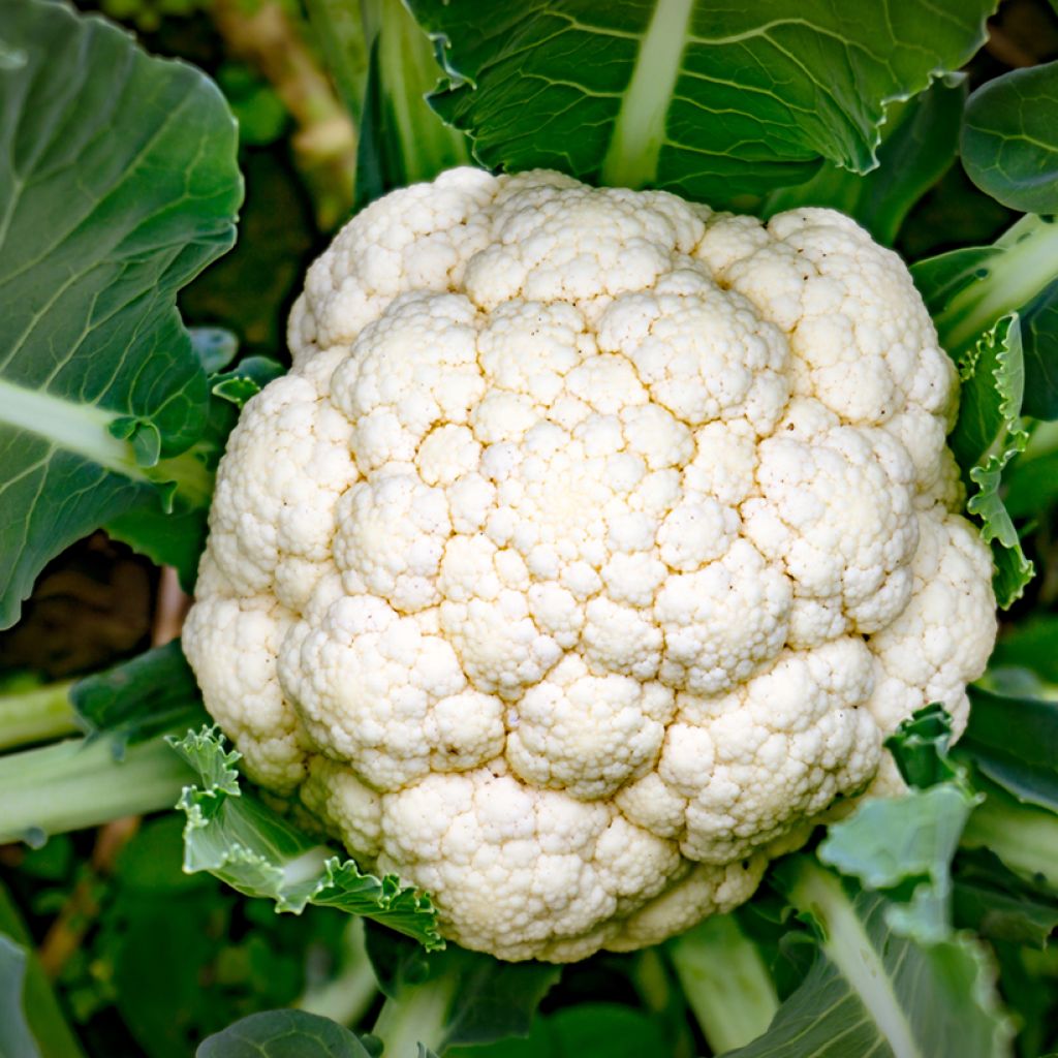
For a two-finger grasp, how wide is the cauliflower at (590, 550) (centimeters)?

About 18.3 cm, judging by the image.

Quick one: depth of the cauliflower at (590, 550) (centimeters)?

That's 44.2 cm.

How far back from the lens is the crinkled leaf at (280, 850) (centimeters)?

46.5 cm from the camera.

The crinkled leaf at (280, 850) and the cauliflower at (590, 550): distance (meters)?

~0.102 m

